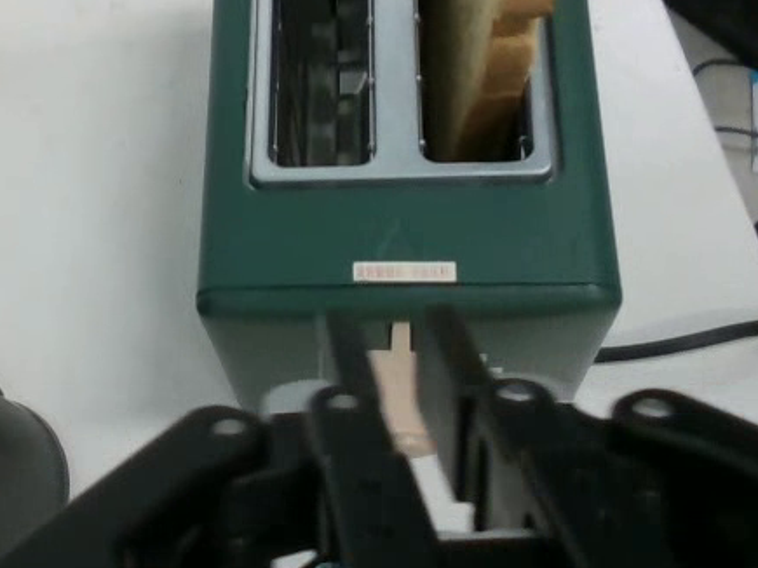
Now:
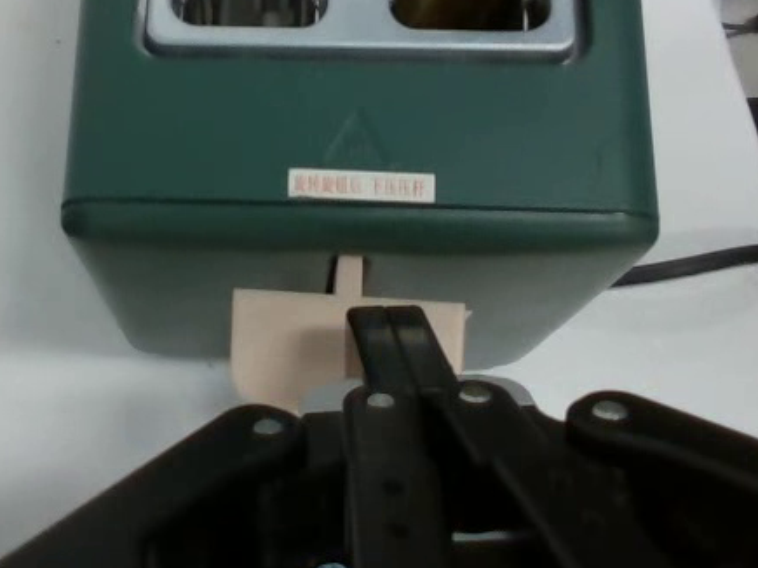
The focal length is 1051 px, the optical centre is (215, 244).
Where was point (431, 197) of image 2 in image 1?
[453, 278]
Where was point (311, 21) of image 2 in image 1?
[367, 160]
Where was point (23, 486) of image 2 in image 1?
hidden
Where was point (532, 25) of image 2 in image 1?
[525, 156]
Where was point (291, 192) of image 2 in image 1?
[355, 278]
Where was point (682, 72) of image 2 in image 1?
[687, 184]
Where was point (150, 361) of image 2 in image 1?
hidden
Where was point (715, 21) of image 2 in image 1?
[716, 144]
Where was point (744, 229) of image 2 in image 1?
[747, 309]
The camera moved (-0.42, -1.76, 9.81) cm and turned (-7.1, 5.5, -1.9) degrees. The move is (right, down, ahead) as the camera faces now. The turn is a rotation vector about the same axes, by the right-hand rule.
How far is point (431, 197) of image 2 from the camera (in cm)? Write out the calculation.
Same point in image 1: (453, 278)
Lens distortion: small
With the camera's turn undone = (453, 278) rotated by (7.1, -5.5, 1.9) degrees = (350, 154)
Parallax in x = 350 - 431 = -81 px
Pixels from centre = 350 - 215 = 135 px
Depth = (focal length · move right - pixels from centre · move ahead) / parallax = (1051 · (-0.42) - 135 · 9.81) / (-81) = (-441.42 - 1324.35) / (-81) = -1765.77 / (-81) = 21.8 cm
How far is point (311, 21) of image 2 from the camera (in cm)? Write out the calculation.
Same point in image 1: (367, 160)
Lens distortion: small
With the camera's turn undone = (367, 160) rotated by (7.1, -5.5, 1.9) degrees = (272, 32)
Parallax in x = 272 - 311 = -39 px
Pixels from centre = 272 - 215 = 57 px
Depth = (focal length · move right - pixels from centre · move ahead) / parallax = (1051 · (-0.42) - 57 · 9.81) / (-39) = (-441.42 - 559.17) / (-39) = -1000.59 / (-39) = 25.7 cm
